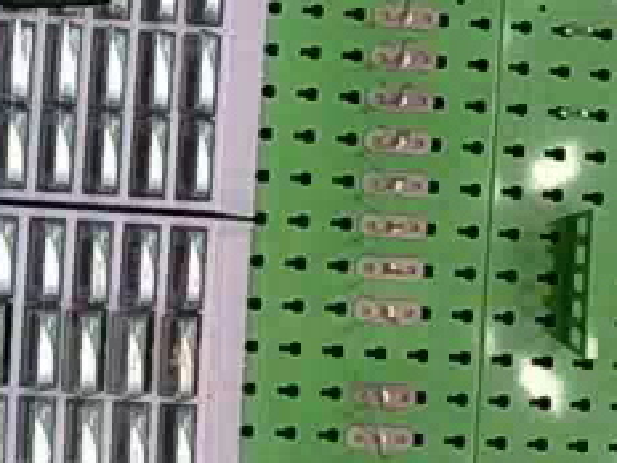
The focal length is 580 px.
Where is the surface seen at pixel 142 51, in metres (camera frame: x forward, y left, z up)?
(0.553, 0.148, 0.163)

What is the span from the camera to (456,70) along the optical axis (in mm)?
662

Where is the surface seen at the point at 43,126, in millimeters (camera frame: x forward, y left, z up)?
(559, 234, 95)

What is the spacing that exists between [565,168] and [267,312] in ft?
1.278

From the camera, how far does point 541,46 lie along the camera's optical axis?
0.651 m

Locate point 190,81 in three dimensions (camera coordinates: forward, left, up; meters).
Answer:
(0.544, 0.104, 0.136)

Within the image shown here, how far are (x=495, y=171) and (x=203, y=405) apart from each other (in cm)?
40.5

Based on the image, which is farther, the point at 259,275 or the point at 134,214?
the point at 259,275

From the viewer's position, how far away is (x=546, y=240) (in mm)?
648

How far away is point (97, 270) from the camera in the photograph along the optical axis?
1.779 ft

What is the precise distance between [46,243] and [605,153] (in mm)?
599

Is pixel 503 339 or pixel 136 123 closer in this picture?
pixel 136 123

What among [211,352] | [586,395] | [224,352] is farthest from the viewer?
[586,395]

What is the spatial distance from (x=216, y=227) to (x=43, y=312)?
16.6 centimetres

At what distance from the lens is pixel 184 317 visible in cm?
52.7

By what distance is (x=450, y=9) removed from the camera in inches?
26.16

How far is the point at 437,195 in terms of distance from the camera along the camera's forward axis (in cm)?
66.2

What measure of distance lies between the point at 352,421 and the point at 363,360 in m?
0.073

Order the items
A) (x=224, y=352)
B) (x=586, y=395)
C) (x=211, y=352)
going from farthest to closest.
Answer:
(x=586, y=395) → (x=224, y=352) → (x=211, y=352)

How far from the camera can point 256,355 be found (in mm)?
685

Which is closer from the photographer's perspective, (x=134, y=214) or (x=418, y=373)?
(x=134, y=214)

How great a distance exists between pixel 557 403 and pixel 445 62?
0.427 m

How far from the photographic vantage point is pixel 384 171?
67.0cm
